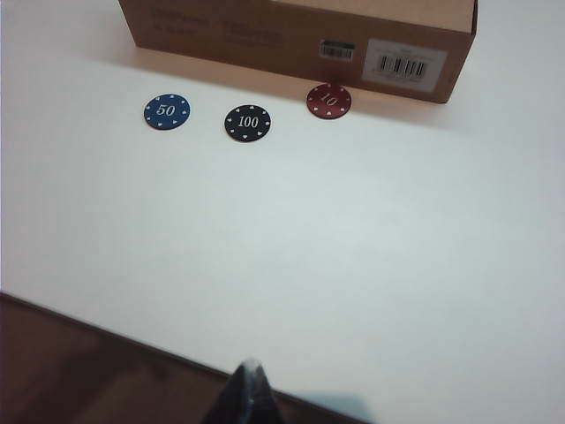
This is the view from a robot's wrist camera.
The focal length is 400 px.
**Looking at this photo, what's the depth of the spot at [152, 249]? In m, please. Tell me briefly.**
Roughly 0.283 m from the viewpoint.

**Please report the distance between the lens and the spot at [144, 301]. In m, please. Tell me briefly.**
Estimated at 0.264 m.

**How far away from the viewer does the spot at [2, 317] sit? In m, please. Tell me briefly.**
Approximately 0.261 m.

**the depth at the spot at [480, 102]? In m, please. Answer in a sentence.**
It's roughly 0.341 m from the lens.

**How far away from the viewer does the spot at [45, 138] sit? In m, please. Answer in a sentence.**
Its depth is about 0.333 m.

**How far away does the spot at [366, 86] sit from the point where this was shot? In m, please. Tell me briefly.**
Maybe 0.347 m.

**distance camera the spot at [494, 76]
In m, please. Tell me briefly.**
Around 0.355 m.

